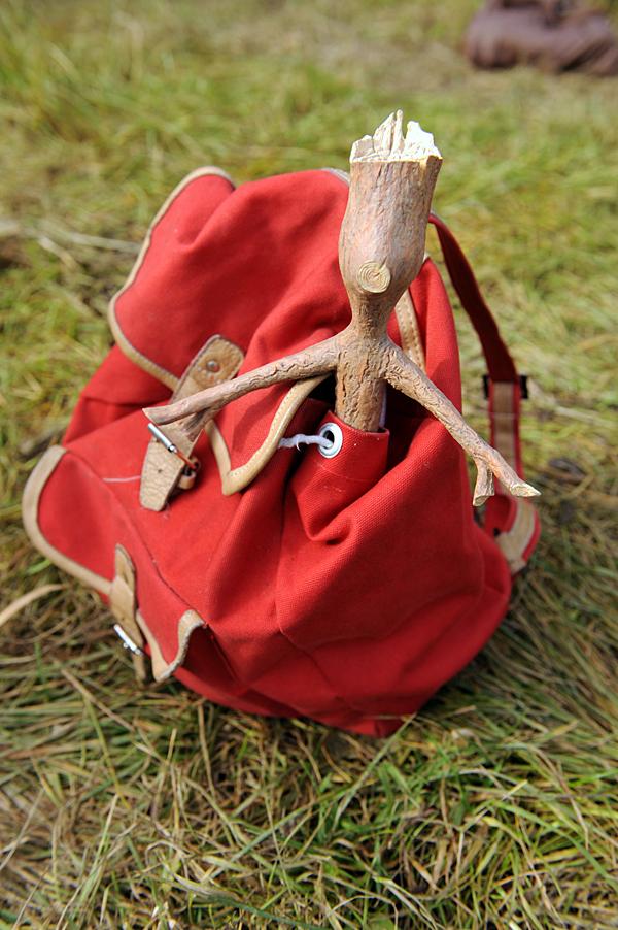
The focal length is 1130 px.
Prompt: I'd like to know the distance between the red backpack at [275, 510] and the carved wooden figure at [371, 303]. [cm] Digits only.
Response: 15.4

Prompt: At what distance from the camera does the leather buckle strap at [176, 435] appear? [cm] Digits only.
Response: 67.9

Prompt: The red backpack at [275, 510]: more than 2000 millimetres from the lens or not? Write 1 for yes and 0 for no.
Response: 0

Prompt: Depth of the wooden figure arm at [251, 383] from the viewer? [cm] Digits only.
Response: 64.5

